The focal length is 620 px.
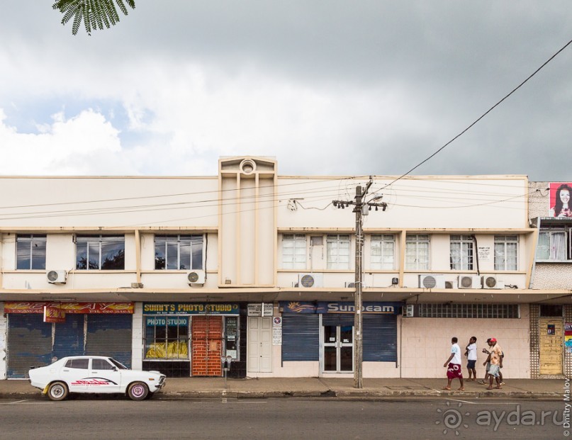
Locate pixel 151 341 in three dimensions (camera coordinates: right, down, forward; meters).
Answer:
(-4.84, 4.38, 22.12)

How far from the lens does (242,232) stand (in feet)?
72.0

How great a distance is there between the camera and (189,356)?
869 inches

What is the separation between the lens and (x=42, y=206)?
72.0ft

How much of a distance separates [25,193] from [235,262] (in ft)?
26.1

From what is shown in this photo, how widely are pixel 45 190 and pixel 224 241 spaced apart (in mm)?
6691

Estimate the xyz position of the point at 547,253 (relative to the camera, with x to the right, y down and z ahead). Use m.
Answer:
(9.48, 1.21, 22.30)

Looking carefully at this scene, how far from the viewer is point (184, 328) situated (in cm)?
2223

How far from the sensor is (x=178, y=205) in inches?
866

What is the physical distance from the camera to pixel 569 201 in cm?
2212

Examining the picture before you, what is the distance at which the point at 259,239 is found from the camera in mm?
21906

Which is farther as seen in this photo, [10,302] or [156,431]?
[10,302]

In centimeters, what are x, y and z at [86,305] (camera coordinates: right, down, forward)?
(-714, 305, 2206)

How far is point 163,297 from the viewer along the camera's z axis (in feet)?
70.3

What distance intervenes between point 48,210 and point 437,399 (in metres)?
14.6

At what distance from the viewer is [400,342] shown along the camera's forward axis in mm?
22250

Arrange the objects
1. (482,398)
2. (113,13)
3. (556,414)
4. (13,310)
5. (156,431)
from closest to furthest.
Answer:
(113,13) → (156,431) → (556,414) → (482,398) → (13,310)

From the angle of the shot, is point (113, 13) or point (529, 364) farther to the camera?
point (529, 364)

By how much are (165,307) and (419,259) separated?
30.6ft

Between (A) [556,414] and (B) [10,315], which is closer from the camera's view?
(A) [556,414]

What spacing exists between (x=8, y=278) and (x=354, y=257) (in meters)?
12.4

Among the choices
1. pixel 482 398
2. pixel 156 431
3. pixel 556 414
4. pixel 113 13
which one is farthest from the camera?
pixel 482 398

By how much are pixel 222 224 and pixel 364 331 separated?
6459 mm
